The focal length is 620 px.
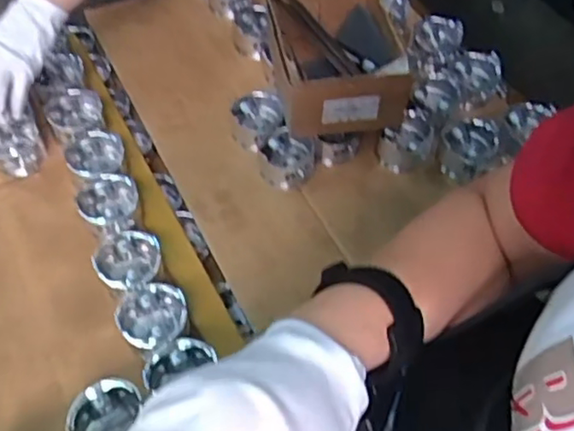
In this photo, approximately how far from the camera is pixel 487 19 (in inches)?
72.17

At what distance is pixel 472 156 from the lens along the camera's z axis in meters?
0.788

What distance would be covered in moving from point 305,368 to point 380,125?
0.555m

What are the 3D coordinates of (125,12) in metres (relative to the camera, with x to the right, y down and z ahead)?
(-0.251, -0.315, 0.947)

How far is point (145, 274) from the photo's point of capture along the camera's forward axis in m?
0.689

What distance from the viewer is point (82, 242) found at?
2.464 ft

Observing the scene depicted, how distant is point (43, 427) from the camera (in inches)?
25.11

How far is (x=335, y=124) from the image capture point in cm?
77.2

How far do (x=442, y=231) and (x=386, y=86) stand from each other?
370 millimetres

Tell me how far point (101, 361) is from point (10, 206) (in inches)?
9.87

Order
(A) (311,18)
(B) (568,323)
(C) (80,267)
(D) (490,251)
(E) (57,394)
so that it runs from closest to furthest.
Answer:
(B) (568,323) → (D) (490,251) → (E) (57,394) → (C) (80,267) → (A) (311,18)

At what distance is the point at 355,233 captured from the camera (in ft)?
2.608

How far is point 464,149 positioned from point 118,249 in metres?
0.461

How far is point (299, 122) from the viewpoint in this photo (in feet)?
2.493

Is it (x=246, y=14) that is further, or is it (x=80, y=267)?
(x=246, y=14)

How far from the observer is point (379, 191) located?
2.711 ft

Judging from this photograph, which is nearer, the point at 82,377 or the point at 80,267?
the point at 82,377

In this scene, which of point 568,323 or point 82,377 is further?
point 82,377

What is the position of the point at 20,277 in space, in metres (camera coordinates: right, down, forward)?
(-0.316, 0.073, 0.725)

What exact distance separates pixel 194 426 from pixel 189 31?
804mm

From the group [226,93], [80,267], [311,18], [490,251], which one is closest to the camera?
[490,251]

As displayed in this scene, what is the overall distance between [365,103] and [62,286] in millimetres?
420

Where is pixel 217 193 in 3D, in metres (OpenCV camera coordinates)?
(-0.090, -0.028, 0.794)
